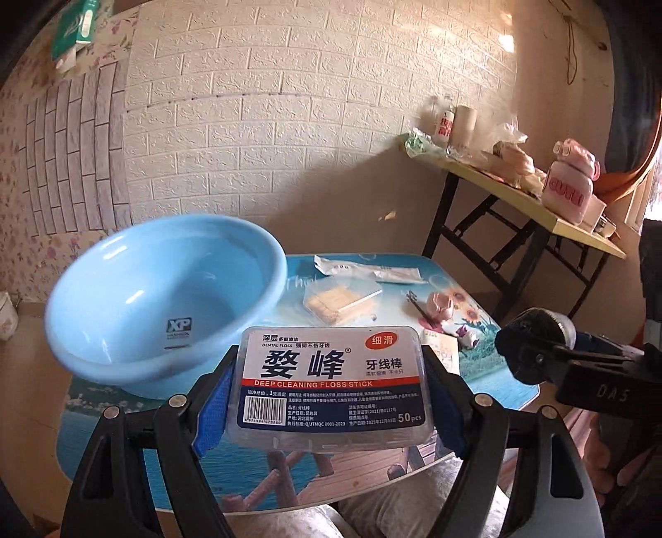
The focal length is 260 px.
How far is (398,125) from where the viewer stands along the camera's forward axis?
2.235ft

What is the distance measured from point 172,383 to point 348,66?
31.97 inches

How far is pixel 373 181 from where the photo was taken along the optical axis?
78.9 centimetres

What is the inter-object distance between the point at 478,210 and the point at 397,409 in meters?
0.804

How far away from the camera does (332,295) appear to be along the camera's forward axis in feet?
1.102

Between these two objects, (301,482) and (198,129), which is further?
(198,129)

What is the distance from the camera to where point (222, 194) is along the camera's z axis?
70.1 centimetres

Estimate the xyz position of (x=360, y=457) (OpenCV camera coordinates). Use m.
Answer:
(0.025, 0.145, 0.172)

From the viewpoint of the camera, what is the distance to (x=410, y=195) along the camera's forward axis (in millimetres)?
848

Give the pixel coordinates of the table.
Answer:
(488, 387)

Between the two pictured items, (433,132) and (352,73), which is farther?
(433,132)

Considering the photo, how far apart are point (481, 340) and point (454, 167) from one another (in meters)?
0.404

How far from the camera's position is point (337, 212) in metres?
0.829

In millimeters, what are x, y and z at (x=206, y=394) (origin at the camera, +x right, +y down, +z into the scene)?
(-43, 39, 75)

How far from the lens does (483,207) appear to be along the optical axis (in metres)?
0.683

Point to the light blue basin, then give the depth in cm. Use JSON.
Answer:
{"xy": [166, 298], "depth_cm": 28.4}

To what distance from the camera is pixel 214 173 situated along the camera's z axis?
2.150ft

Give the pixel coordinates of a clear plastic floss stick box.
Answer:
[332, 387]

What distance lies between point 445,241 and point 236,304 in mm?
973

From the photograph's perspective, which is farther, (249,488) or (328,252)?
(328,252)
